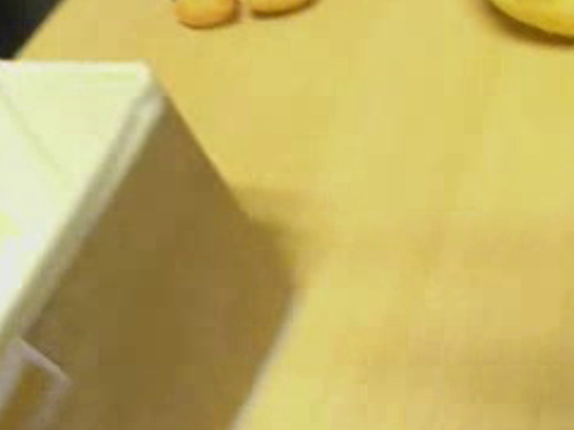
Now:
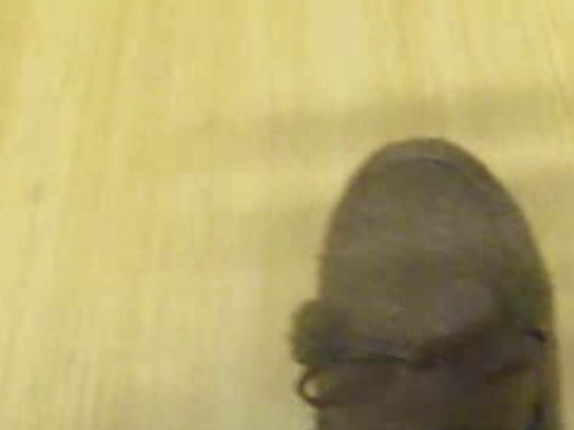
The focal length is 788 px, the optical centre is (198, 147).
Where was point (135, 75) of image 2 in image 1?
out of view
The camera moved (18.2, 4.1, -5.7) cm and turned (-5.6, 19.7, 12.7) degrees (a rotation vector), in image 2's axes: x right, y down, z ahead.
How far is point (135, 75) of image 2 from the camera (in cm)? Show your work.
Match in image 1: out of view, so can't triangulate
Depth ≈ 40.6 cm
